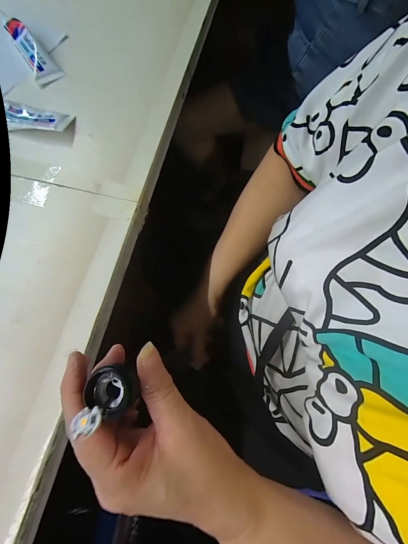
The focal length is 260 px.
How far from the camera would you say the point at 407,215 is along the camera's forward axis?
0.524 ft

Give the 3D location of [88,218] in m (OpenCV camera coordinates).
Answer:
(-0.126, -0.059, 0.280)

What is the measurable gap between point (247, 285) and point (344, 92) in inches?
8.34

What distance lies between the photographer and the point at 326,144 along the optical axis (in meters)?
0.257

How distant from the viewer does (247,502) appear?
15.2 cm

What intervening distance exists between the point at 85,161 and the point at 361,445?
356mm

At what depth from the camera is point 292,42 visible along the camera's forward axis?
573 mm

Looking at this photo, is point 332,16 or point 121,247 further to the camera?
point 332,16

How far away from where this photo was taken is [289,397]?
0.260 meters

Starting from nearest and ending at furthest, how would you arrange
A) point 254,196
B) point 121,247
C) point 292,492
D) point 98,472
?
point 98,472, point 292,492, point 121,247, point 254,196

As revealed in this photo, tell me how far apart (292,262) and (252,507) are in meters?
0.165

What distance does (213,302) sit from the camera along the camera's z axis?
36.6 cm

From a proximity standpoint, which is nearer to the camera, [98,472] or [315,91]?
[98,472]

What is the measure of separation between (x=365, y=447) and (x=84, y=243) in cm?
29.0

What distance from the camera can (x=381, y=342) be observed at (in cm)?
16.6

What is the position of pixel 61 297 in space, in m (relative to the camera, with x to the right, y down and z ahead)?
(-0.150, 0.026, 0.269)

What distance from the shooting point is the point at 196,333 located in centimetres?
37.2

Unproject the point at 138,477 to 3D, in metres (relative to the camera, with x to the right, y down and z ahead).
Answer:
(-0.035, 0.109, 0.139)

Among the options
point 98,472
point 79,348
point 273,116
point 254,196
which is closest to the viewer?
point 98,472

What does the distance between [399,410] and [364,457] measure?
0.035 m

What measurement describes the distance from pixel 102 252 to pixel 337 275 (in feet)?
0.734

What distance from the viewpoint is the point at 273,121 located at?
674mm
